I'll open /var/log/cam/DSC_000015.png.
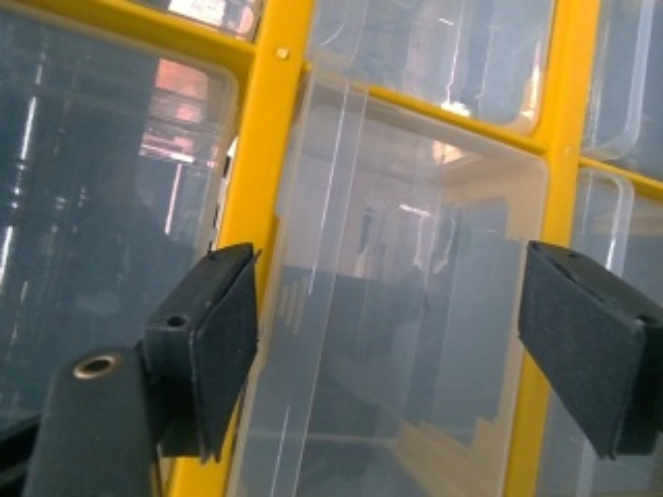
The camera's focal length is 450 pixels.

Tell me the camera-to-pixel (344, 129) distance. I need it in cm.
Around 11.2cm.

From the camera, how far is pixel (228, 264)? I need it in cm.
Around 8.3cm.

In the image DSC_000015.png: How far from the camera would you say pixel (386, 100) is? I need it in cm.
Around 12.5cm.

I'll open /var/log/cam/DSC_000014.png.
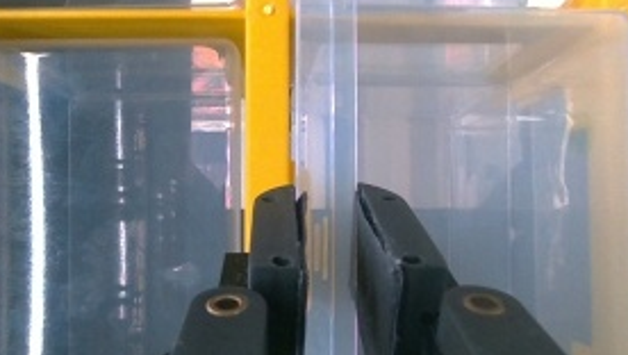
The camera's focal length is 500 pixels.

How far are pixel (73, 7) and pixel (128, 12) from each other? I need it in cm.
Around 1.5cm.

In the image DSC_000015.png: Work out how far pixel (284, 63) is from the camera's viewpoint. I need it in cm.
Around 11.4cm.

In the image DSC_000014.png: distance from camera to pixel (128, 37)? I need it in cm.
Around 14.0cm.

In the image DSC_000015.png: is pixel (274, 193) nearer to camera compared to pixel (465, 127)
Yes.

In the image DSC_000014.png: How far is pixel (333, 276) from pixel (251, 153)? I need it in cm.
Around 4.5cm.

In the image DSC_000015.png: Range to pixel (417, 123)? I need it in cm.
Around 13.0cm.

